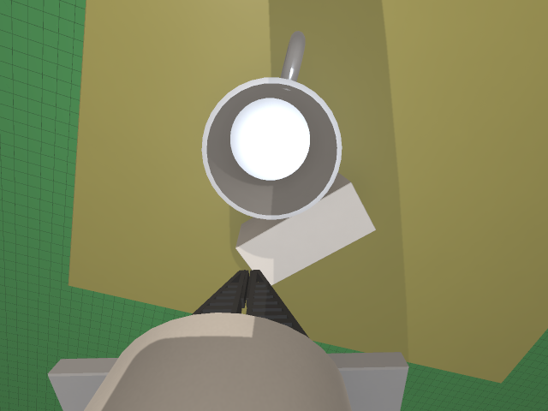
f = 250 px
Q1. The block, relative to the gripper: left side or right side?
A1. Right

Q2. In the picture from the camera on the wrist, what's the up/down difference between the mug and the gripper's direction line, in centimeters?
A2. Up: 6.2 centimeters

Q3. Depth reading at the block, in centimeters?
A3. 22.8 centimeters

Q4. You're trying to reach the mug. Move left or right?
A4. Right

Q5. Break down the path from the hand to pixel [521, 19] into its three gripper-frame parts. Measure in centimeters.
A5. Right: 24.0 centimeters / up: 17.3 centimeters / forward: 14.5 centimeters

